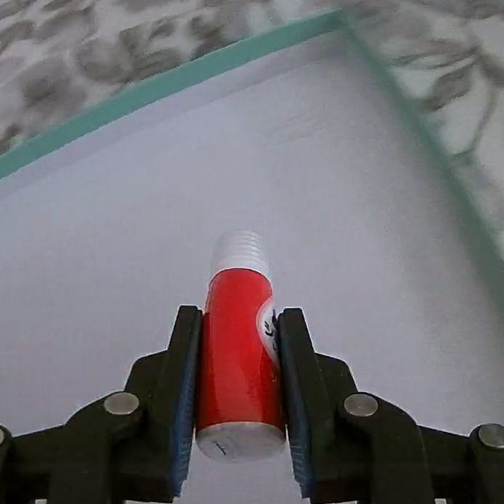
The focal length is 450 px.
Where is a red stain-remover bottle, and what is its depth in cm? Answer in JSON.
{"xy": [240, 402], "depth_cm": 8.7}
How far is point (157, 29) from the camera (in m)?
0.267
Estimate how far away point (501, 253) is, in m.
0.140
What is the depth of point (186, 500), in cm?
15.4
